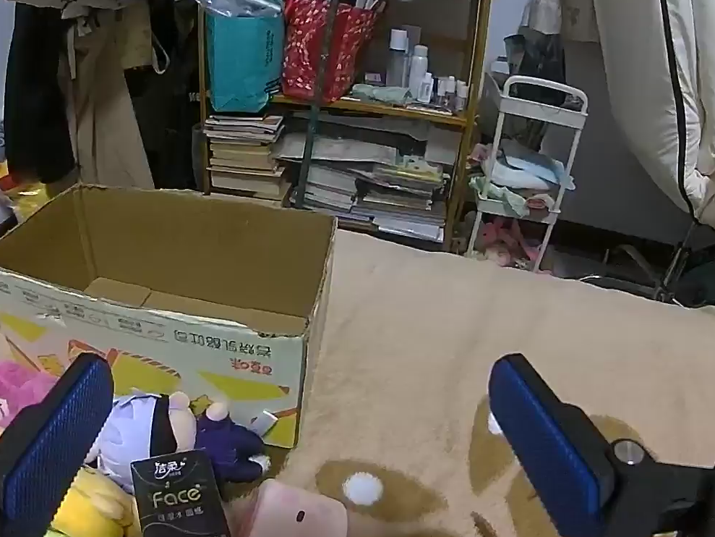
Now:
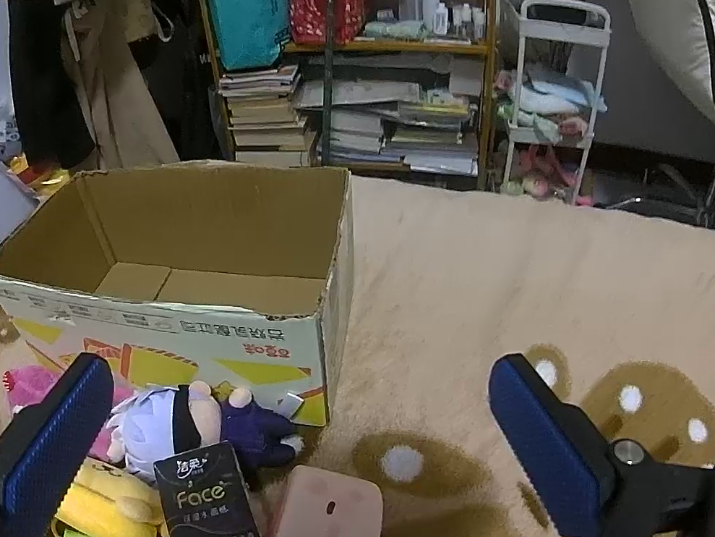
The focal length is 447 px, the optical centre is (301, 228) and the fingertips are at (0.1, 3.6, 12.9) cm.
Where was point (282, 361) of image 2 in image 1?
[263, 378]
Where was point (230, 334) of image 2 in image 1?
[220, 347]
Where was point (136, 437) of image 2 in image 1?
[113, 439]
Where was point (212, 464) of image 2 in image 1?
[189, 469]
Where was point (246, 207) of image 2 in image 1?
[234, 237]
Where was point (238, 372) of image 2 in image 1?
[219, 386]
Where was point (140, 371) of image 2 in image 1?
[123, 377]
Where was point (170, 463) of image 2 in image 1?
[148, 464]
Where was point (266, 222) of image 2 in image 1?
[251, 255]
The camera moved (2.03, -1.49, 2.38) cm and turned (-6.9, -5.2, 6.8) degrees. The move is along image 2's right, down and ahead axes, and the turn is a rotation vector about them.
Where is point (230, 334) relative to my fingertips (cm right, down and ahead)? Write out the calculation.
Match in image 1: (220, 347)
Lens distortion: small
Without the rotation = (220, 347) rotated by (6.9, 5.2, -6.8) degrees = (274, 296)
Shift in x = 274 - 230 = 44 px
Pixels from centre = 274 - 301 = -27 px
Depth = (focal length * move right - pixels from centre * move ahead) / shift = (447 * 2.03 - (-27) * 2.38) / 44 = (907.41 - (-64.26)) / 44 = 971.67 / 44 = 22.1 cm
Right of the camera: about -3.6 cm
Down from the camera: about 5.4 cm
From the fingertips = (right, down, depth) - fingertips = (-3.6, 5.4, 22.1) - (0.1, 3.6, 12.9) = (-3.7, 1.8, 9.2) cm
Between the fingers? no
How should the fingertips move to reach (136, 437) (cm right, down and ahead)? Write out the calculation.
Match in image 1: (113, 439)
Lens distortion: significant, but it mostly cancels in the depth
Without the rotation = (113, 439) rotated by (6.9, 5.2, -6.8) degrees = (188, 388)
Shift in x = 188 - 136 = 52 px
Pixels from centre = 188 - 301 = -113 px
Depth = (focal length * move right - pixels from centre * move ahead) / shift = (447 * 2.03 - (-113) * 2.38) / 52 = (907.41 - (-268.94)) / 52 = 1176.35 / 52 = 22.6 cm
Right of the camera: about -9.6 cm
Down from the camera: about 12.1 cm
From the fingertips = (right, down, depth) - fingertips = (-9.6, 12.1, 22.6) - (0.1, 3.6, 12.9) = (-9.7, 8.5, 9.7) cm
Between the fingers? no
